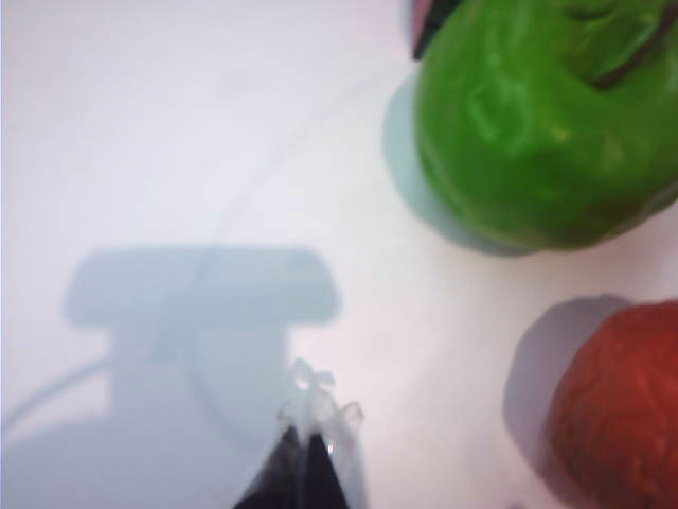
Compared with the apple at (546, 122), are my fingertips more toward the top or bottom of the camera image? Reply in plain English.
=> The fingertips are closer to the bottom edge than the apple at (546, 122).
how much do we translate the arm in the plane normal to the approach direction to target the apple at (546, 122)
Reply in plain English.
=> 2.1 inches to the right and 2.1 inches up should do it.
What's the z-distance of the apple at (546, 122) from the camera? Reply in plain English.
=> The camera is 4.2 inches from the apple at (546, 122).
